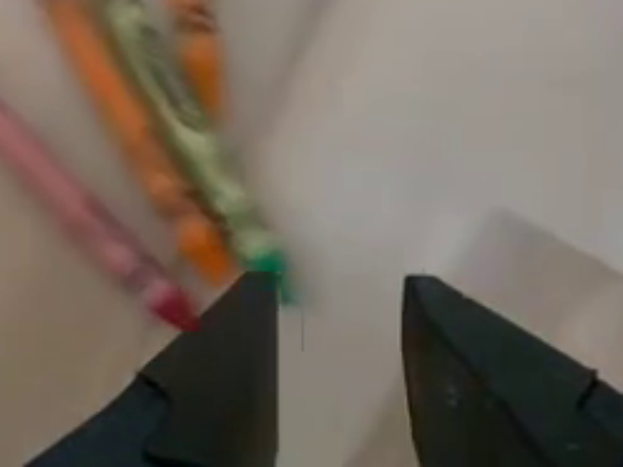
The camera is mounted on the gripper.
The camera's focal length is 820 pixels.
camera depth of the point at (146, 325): 18.6 cm
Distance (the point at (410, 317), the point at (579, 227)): 10.3 cm
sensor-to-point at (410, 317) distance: 10.4 cm
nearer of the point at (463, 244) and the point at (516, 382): The point at (516, 382)
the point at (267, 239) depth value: 18.7 cm
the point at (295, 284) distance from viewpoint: 18.9 cm
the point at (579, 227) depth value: 19.4 cm
